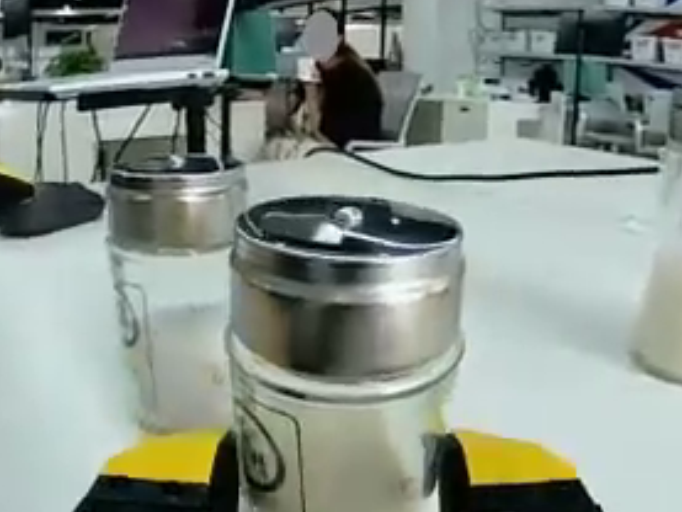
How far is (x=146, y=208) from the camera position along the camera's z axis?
13.6 centimetres

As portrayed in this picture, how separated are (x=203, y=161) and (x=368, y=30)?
231.69 inches

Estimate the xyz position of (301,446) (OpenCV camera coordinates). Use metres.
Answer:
(-0.007, 0.036, 0.092)

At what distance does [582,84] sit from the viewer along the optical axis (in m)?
3.320

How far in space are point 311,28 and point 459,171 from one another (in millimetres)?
1528

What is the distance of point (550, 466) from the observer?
0.087m

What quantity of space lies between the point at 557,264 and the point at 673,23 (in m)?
5.111

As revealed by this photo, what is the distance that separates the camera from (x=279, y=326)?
87mm

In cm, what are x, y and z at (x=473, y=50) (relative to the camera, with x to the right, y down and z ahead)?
(147.2, -223.5, 527.3)

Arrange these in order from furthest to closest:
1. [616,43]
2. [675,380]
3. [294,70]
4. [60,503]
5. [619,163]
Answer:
[616,43]
[294,70]
[619,163]
[675,380]
[60,503]

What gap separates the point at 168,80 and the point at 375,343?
1.997 ft

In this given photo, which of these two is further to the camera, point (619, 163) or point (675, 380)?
point (619, 163)

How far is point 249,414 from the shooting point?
9.6cm

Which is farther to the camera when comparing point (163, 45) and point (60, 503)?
point (163, 45)

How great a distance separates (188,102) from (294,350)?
2.600 ft

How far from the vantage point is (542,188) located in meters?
0.587

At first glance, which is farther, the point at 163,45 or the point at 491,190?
the point at 163,45

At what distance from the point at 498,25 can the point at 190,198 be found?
5764 millimetres

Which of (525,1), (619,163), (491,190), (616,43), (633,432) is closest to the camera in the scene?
(633,432)

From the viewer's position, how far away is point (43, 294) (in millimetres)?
260

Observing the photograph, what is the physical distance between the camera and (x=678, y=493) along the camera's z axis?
0.426 feet

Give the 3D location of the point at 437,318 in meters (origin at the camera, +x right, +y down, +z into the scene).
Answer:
(0.017, 0.011, 0.090)

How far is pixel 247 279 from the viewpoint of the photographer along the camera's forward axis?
9.0 centimetres
